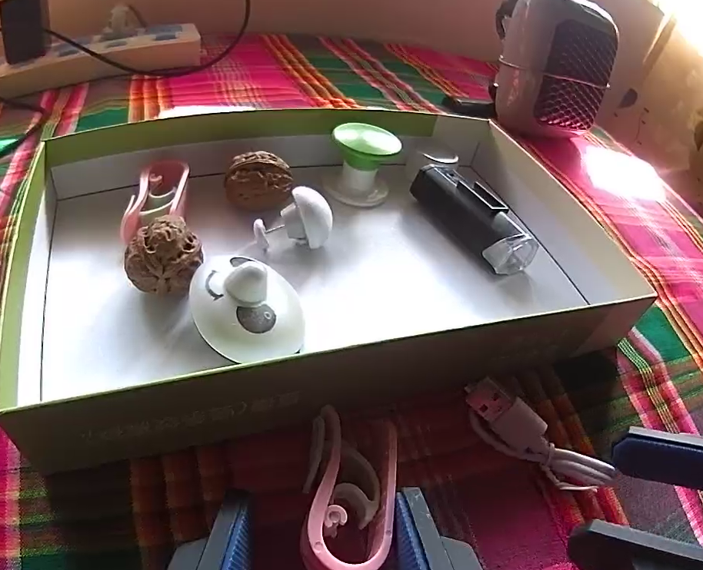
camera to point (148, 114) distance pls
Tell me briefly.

The depth is 27.1cm.

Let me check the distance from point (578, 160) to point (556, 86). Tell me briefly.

I'd say 7.2cm.

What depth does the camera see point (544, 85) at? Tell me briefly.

Point (544, 85) sits about 33.0cm away.

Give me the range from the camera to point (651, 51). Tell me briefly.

60.3cm or so.

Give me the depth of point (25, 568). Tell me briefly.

Maybe 8.9cm.

